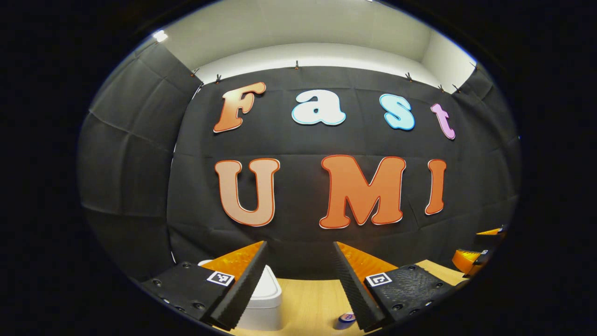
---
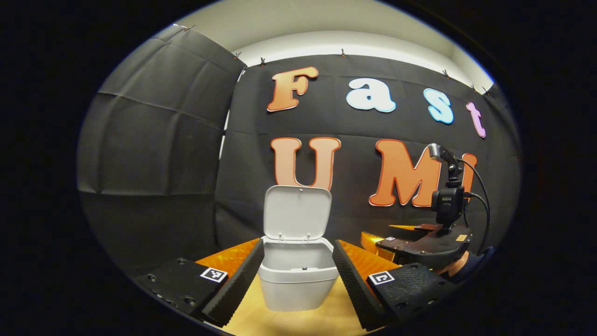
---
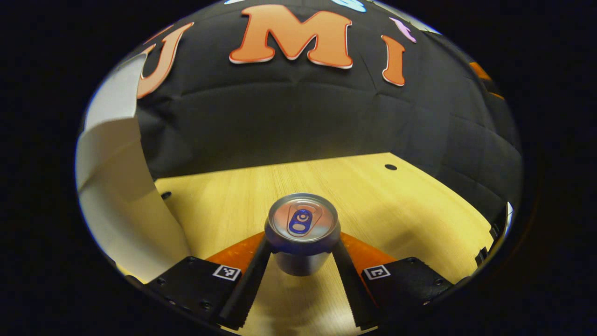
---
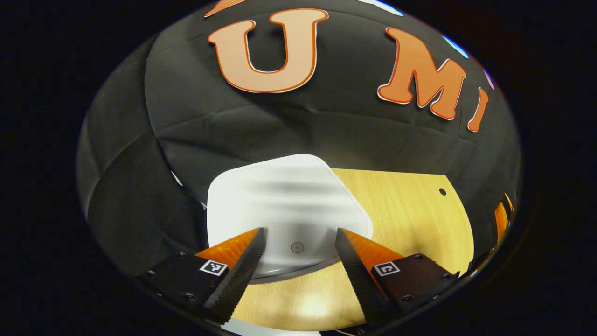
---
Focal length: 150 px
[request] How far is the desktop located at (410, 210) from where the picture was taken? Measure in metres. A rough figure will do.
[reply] Approximately 0.47 m
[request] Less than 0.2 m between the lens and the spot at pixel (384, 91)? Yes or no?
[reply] No
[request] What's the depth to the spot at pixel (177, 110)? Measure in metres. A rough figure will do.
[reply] Approximately 0.40 m
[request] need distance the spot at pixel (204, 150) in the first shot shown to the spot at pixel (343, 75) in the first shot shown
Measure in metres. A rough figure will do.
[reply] Approximately 0.96 m
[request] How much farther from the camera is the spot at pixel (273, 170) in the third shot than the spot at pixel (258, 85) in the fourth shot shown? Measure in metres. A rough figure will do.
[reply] 0.16 m
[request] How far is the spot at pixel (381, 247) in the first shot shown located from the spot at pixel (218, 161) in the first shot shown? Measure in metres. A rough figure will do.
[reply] Approximately 0.93 m
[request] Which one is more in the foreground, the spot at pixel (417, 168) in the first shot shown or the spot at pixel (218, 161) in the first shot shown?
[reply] The spot at pixel (417, 168) in the first shot shown
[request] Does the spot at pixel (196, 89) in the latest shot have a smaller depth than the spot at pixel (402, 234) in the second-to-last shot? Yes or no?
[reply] No
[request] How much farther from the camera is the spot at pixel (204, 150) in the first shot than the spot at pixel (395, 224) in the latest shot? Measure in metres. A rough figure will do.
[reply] 0.28 m
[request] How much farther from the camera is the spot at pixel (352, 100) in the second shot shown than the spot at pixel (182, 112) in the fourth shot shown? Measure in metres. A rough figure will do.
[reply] 0.29 m
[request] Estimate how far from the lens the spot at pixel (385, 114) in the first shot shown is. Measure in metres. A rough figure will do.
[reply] Approximately 0.60 m
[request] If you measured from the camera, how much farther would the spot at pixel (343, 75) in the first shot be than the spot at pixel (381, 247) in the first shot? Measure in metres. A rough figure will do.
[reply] Approximately 0.18 m
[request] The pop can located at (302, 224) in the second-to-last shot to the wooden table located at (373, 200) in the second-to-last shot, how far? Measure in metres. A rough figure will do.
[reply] Approximately 0.32 m
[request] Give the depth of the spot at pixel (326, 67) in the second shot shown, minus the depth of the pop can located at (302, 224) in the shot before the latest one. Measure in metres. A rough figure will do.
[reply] 0.64 m
